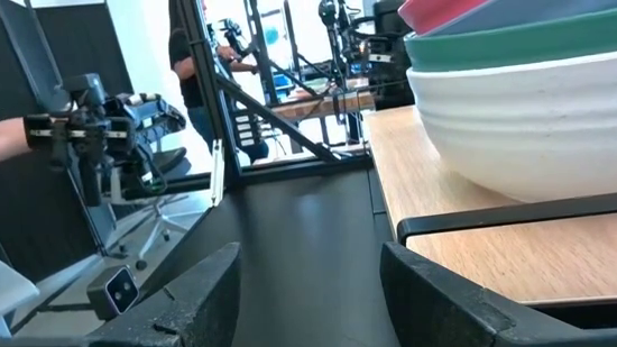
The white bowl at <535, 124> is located 12.0 cm from the end effector's fingertips.
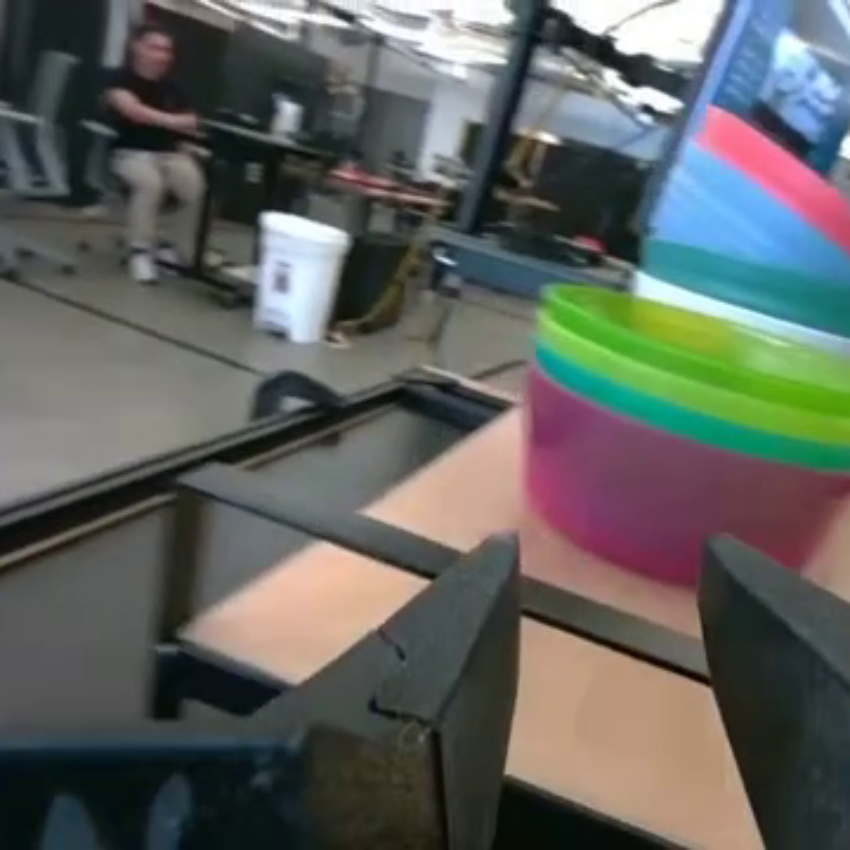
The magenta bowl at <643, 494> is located 10.8 cm from the end effector's fingertips.
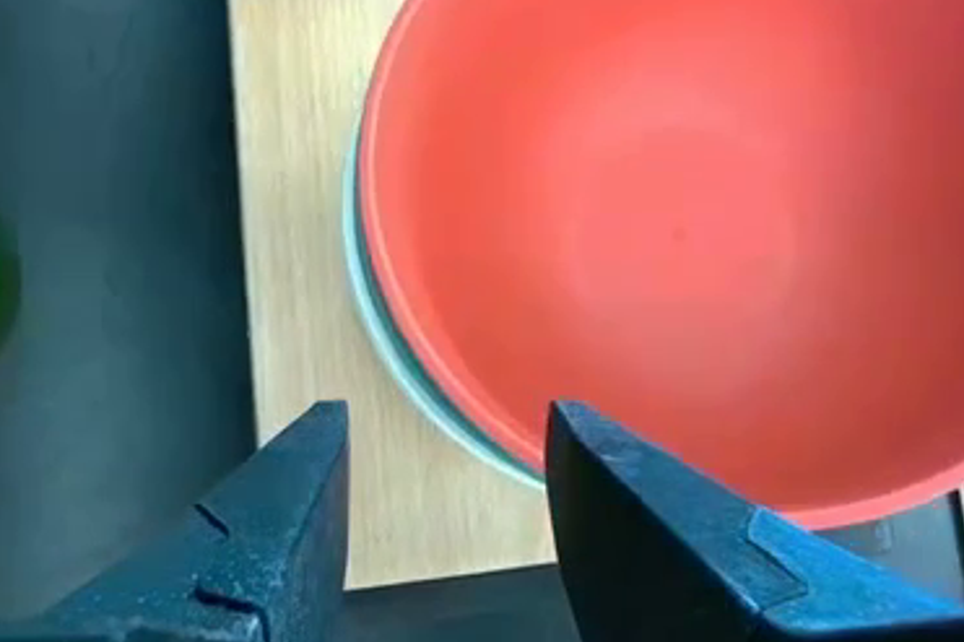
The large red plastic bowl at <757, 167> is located 15.1 cm from the end effector's fingertips.
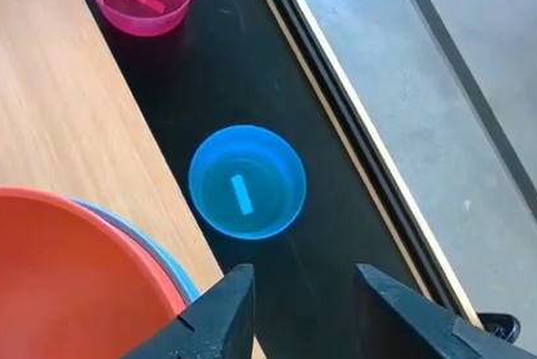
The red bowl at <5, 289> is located 15.1 cm from the end effector's fingertips.
